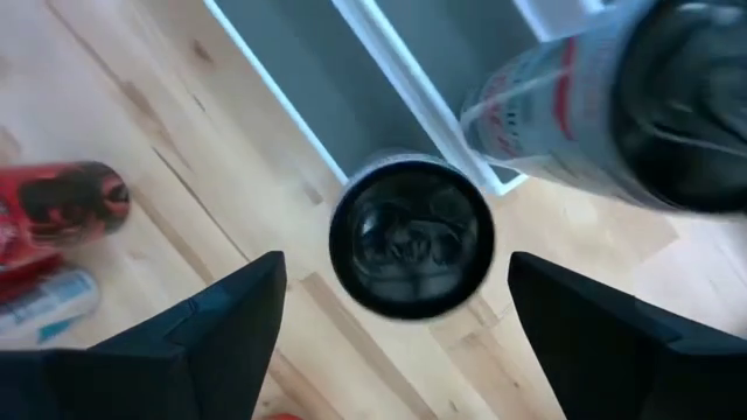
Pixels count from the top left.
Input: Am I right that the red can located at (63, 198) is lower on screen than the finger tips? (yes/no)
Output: No.
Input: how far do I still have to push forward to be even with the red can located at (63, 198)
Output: 14.2 cm.
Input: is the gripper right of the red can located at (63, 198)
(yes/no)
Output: Yes.
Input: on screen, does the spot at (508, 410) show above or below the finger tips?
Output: Below.
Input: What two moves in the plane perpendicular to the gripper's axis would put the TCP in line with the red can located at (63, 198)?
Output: 21.7 cm left; 2.7 cm down.
